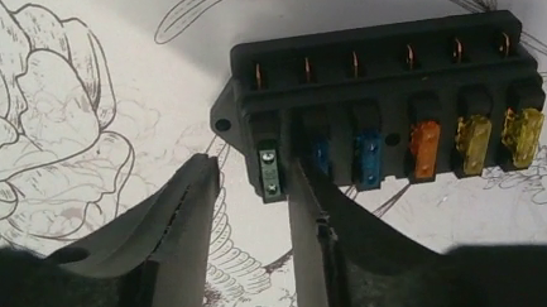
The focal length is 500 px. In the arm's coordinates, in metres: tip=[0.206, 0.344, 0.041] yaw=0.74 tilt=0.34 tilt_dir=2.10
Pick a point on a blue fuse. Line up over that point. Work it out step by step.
Blue fuse: at (369, 140)
Spot straight below the gripper: (239, 149)
Offset right in the picture ≈ 0.039 m
Offset up in the picture ≈ 0.008 m
Picture right, in the arm's axes = (cos(yaw), sin(yaw)) = (cos(0.74), sin(0.74)) = (0.738, 0.674)
Picture up, in the arm's axes = (-sin(yaw), cos(yaw)) = (-0.674, 0.738)
Move = offset right * picture right + offset up * picture up = 0.039 * (0.738, 0.674) + 0.008 * (-0.674, 0.738) = (0.023, 0.032) m
Goal = tip + move = (0.206, 0.344) + (0.023, 0.032) = (0.229, 0.376) m
Distance to move = sqrt(0.023^2 + 0.032^2) = 0.039 m
Already lined up (within 0.02 m)? 0.039 >= 0.02, so no
